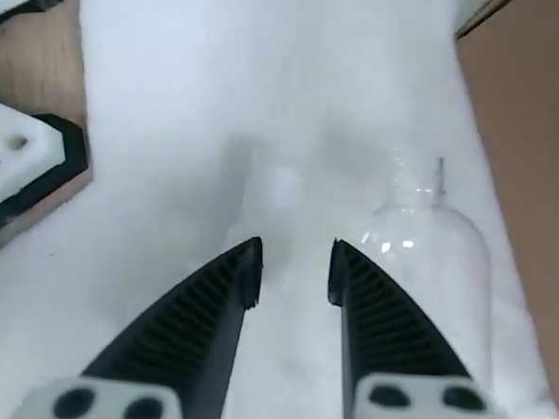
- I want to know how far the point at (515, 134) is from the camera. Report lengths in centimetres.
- 15.7 centimetres
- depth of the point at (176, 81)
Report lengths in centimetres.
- 15.2 centimetres
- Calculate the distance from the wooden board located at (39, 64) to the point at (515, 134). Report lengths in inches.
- 6.6 inches
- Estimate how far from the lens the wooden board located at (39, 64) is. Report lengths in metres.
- 0.143 metres
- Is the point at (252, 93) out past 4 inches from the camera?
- yes
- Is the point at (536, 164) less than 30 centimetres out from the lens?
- yes
